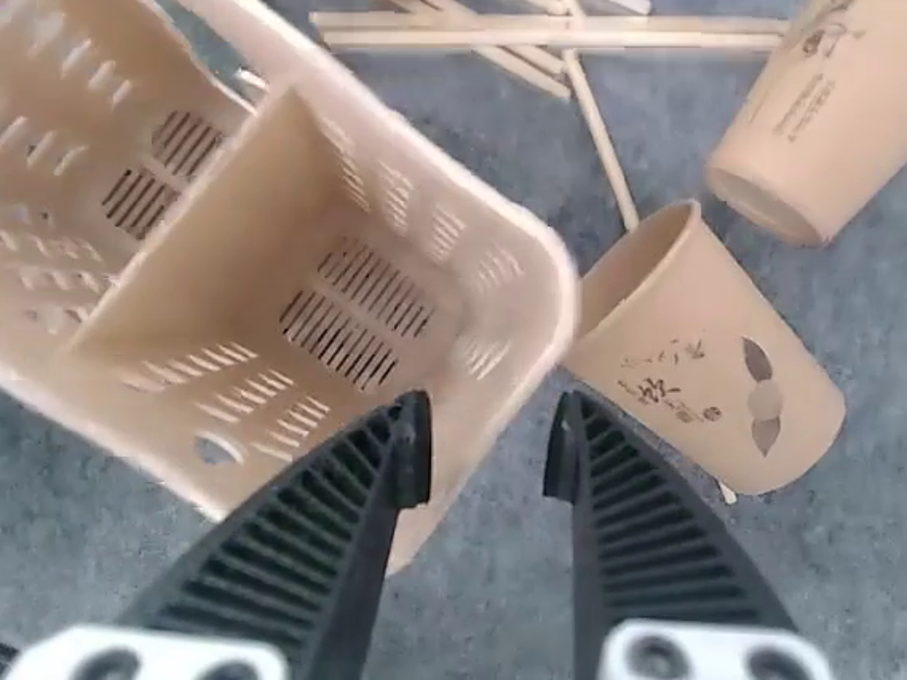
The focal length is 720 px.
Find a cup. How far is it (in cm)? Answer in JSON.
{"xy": [701, 359], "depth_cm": 22.4}
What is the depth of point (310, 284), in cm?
27.6
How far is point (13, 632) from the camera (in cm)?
26.3
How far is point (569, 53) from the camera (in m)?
0.29
